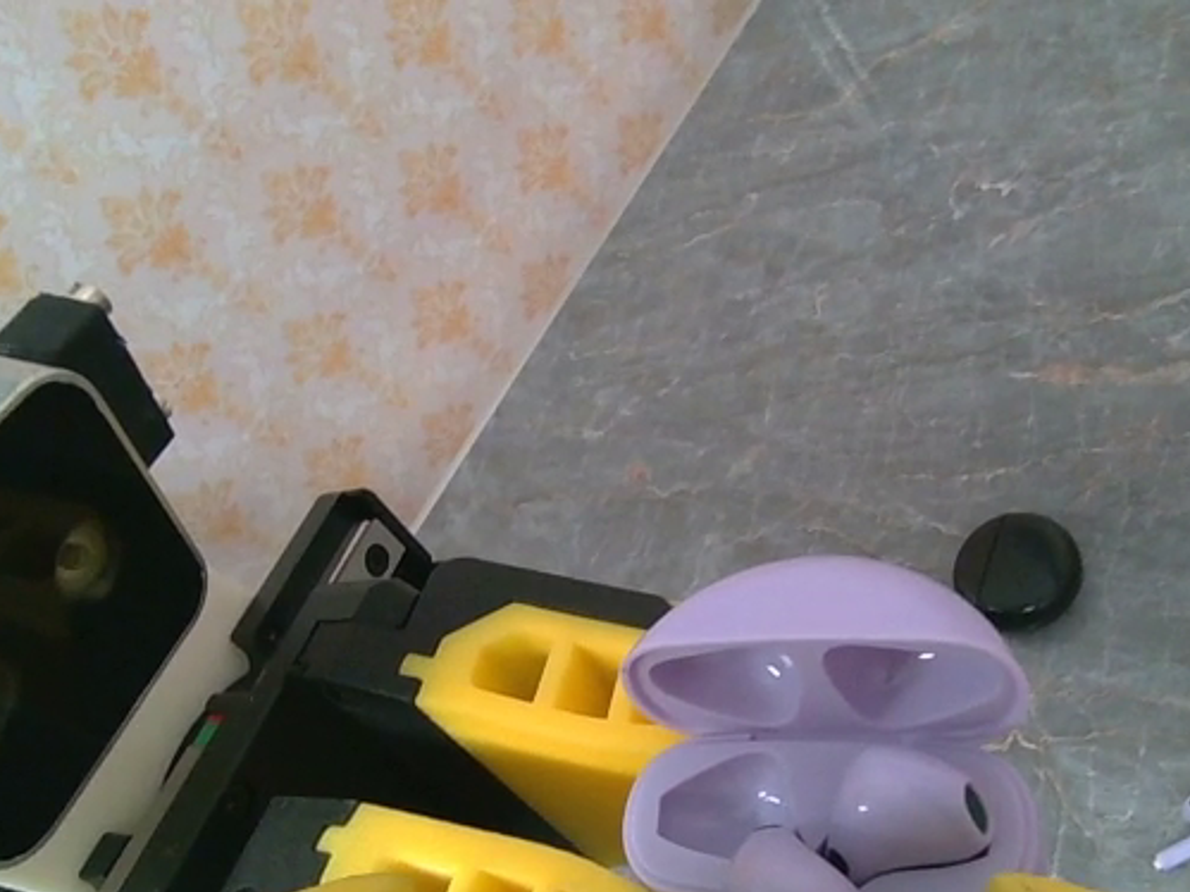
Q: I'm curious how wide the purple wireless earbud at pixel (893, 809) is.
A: 0.016 m
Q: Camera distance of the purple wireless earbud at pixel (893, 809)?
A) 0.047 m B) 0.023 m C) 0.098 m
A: C
